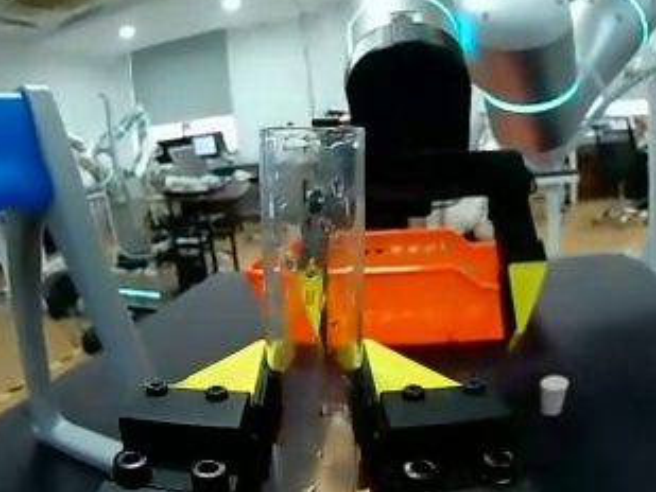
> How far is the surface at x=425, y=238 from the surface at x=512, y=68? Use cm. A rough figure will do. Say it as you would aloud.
twenty-six centimetres
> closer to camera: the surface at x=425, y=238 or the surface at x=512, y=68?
the surface at x=512, y=68
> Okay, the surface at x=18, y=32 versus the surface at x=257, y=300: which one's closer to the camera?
the surface at x=257, y=300
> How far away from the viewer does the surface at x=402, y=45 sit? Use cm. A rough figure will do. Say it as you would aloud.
twenty-two centimetres
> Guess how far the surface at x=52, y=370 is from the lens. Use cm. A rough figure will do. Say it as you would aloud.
one hundred ninety-one centimetres
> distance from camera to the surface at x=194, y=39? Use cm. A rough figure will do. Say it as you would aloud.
five hundred twenty-two centimetres
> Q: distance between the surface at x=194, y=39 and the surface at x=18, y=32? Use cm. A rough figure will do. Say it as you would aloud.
two hundred thirty-three centimetres
